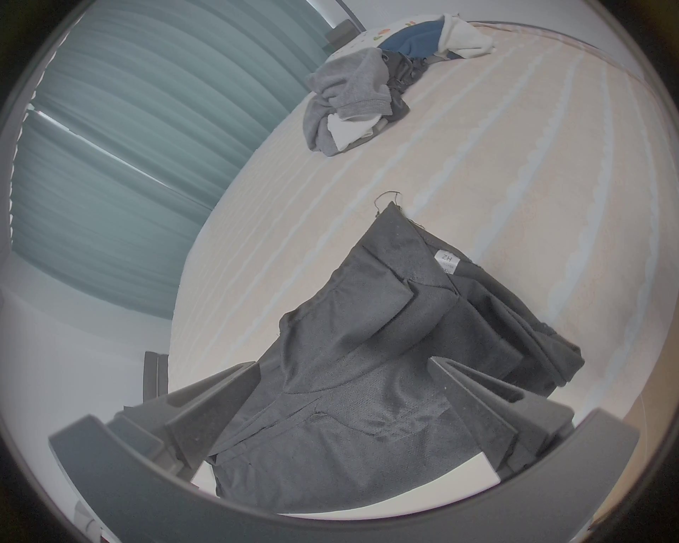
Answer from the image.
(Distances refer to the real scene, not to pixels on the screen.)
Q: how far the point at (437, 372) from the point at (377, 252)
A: 112 millimeters
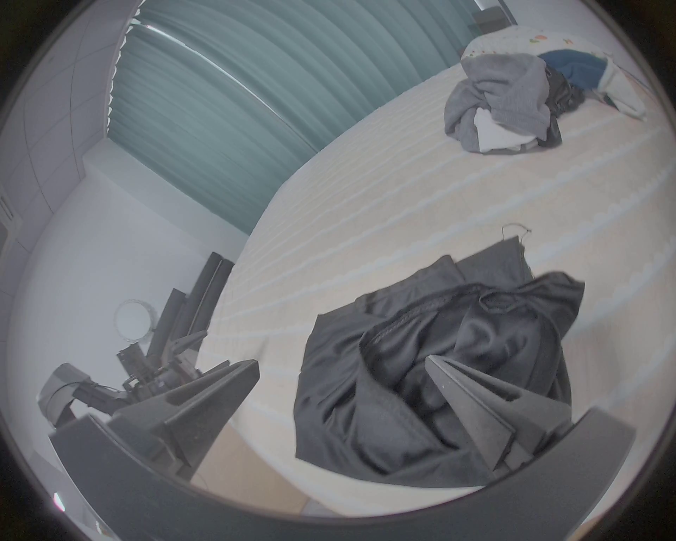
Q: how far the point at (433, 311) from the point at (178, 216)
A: 2691 millimeters
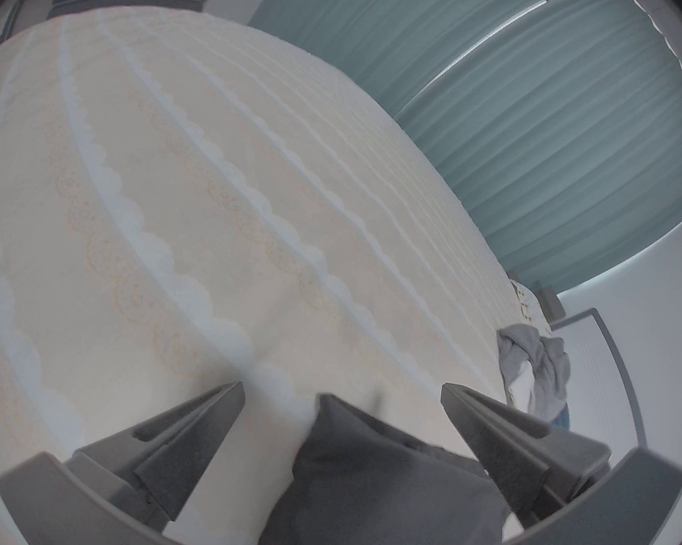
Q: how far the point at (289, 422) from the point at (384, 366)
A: 79 millimeters
